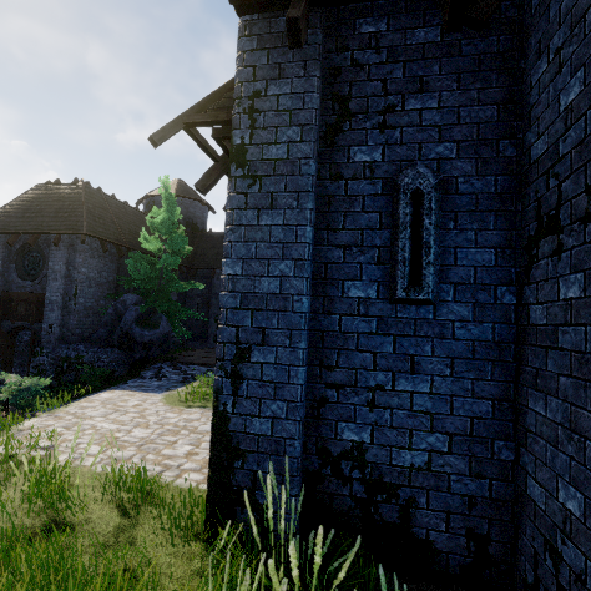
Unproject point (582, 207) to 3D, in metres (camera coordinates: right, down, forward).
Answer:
(2.00, -0.62, 2.93)

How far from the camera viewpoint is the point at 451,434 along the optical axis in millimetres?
4093

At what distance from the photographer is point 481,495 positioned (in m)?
4.01

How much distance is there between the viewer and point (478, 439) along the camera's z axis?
4.05 m

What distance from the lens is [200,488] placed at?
5.48 meters

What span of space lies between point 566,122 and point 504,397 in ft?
8.10

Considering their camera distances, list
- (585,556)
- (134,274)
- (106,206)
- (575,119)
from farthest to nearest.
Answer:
(106,206) → (134,274) → (575,119) → (585,556)

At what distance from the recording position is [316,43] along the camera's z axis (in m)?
4.40

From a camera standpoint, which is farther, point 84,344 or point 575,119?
point 84,344

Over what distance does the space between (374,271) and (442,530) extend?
2643 mm

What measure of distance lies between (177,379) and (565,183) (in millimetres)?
13638

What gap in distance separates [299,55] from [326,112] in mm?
680

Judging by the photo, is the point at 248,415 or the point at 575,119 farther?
the point at 248,415

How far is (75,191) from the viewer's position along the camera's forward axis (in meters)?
20.3

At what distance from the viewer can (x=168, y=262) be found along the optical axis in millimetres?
20120

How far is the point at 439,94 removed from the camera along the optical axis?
171 inches

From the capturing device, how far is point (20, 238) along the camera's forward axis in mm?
19376

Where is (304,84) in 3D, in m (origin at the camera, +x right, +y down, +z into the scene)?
(0.09, -2.34, 4.39)

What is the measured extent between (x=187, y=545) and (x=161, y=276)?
18.4 meters

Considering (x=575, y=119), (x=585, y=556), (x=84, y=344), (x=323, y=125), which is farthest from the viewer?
(x=84, y=344)

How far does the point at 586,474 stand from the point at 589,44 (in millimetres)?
2949

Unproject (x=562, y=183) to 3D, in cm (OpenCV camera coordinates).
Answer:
(207, -87, 324)

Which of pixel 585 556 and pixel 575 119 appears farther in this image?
pixel 575 119
